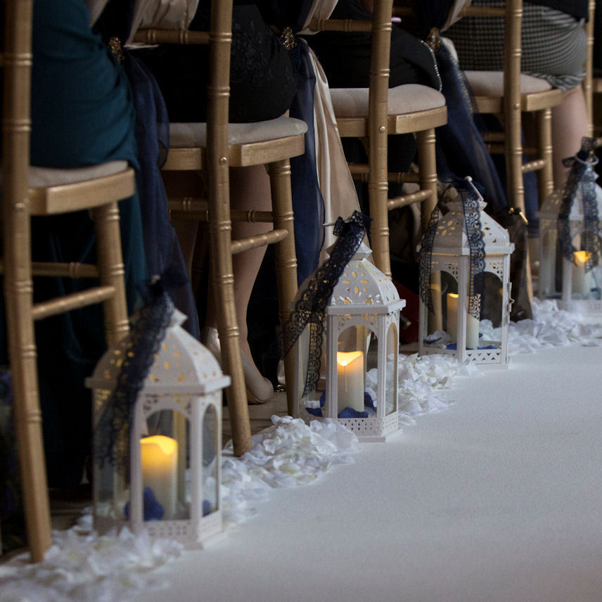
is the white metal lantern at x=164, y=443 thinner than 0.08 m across no
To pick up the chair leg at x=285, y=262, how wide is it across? about 0.03 m
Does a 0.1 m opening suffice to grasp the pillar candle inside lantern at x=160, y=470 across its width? yes
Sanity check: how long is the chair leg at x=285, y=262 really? about 0.41 m
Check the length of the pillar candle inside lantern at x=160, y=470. about 0.11 m
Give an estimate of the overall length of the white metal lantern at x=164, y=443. about 0.30 m
